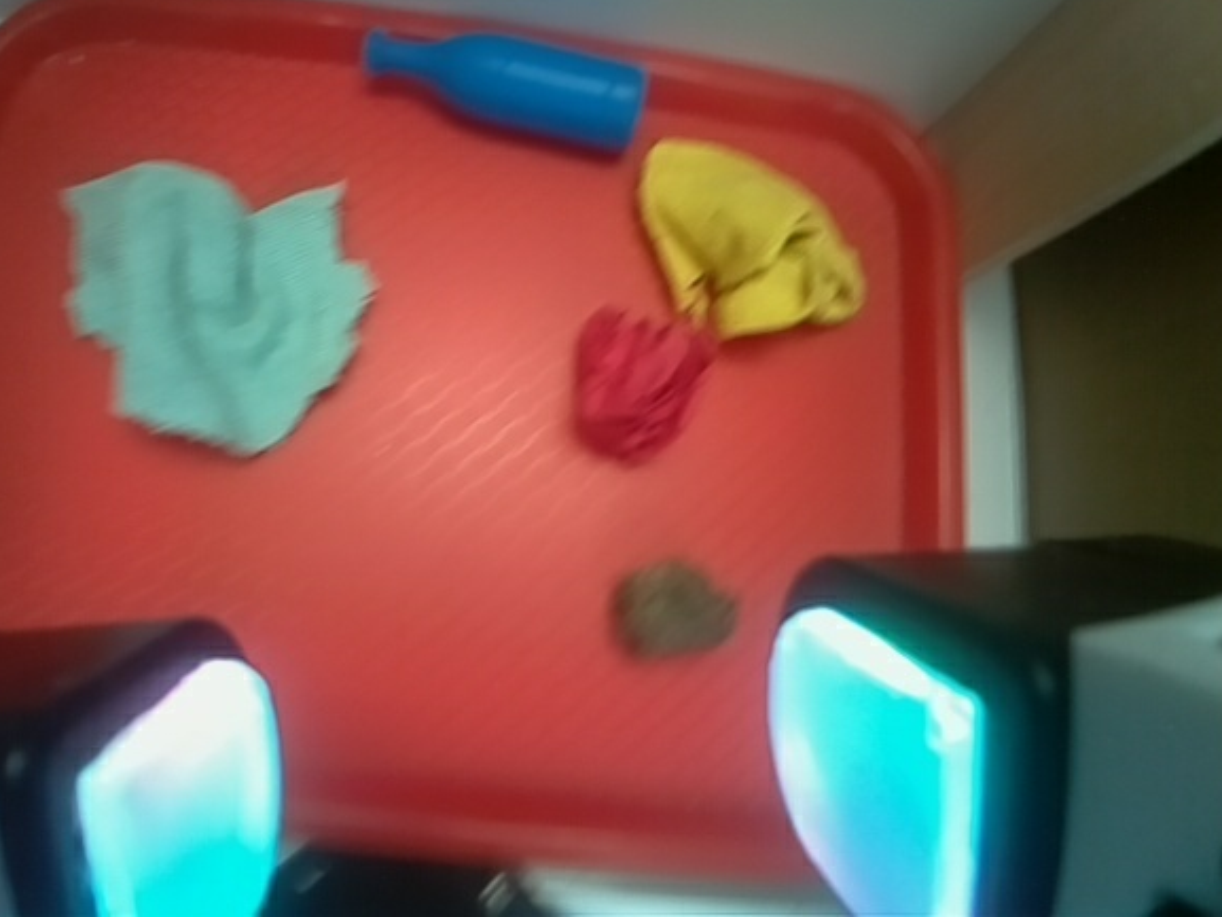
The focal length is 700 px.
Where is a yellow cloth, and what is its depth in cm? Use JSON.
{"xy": [757, 259], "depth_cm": 24.8}
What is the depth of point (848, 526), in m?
0.270
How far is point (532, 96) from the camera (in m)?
0.274
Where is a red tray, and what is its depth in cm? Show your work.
Pixel: (418, 562)
Endpoints: (359, 844), (466, 125)
Apparent size = √((466 − 359)² + (844 − 125)²) = 727 px
Physical size ≈ 27.3 cm
Distance = focal length × physical size / apparent size = 700 × 27.3 / 727 = 26.3 cm
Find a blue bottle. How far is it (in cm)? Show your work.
Pixel: (511, 81)
Endpoints: (365, 48), (640, 112)
Apparent size = √((640 − 365)² + (112 − 48)²) = 282 px
Physical size ≈ 11.5 cm
Distance = focal length × physical size / apparent size = 700 × 11.5 / 282 = 28.5 cm
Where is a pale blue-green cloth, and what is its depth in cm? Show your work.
Pixel: (223, 308)
Endpoints: (194, 437), (227, 185)
Apparent size = √((227 − 194)² + (437 − 185)²) = 254 px
Physical size ≈ 9.4 cm
Distance = focal length × physical size / apparent size = 700 × 9.4 / 254 = 25.9 cm
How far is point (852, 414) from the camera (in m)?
0.280
